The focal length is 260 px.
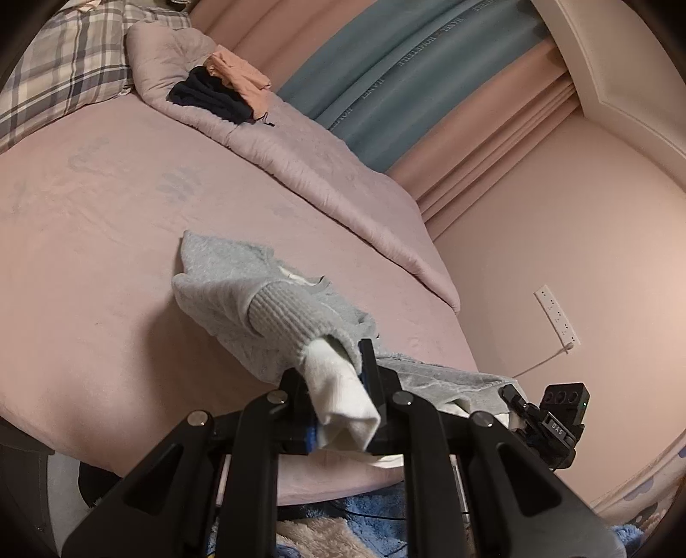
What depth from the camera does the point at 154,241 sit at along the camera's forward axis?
0.336 m

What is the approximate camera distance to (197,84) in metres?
0.489

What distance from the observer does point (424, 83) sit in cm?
124.7

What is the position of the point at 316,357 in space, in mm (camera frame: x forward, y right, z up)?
(85, -9, -25)

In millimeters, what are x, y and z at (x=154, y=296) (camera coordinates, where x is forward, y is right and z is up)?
(292, -258, -19)

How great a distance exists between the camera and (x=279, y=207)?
2.228ft

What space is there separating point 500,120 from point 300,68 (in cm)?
137.8

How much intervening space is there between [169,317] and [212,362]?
82 mm

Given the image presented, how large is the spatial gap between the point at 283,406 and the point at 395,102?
173.7cm

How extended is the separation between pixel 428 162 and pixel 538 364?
57.95 inches

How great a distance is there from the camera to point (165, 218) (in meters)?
0.375

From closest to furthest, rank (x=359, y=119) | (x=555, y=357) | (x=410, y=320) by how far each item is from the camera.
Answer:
(x=410, y=320), (x=555, y=357), (x=359, y=119)

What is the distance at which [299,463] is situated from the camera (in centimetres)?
29.7

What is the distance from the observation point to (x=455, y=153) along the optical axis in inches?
63.01

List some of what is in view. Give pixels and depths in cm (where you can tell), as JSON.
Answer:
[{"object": "folded pink quilt", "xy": [299, 145]}, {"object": "small light grey sweater", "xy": [240, 295]}, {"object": "blue fluffy rug", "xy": [368, 515]}, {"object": "peach garment", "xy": [242, 77], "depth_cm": 53.6}]

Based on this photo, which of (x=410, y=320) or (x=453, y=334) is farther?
(x=453, y=334)

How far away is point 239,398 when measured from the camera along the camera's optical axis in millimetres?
301

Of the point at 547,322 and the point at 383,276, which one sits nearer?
the point at 383,276
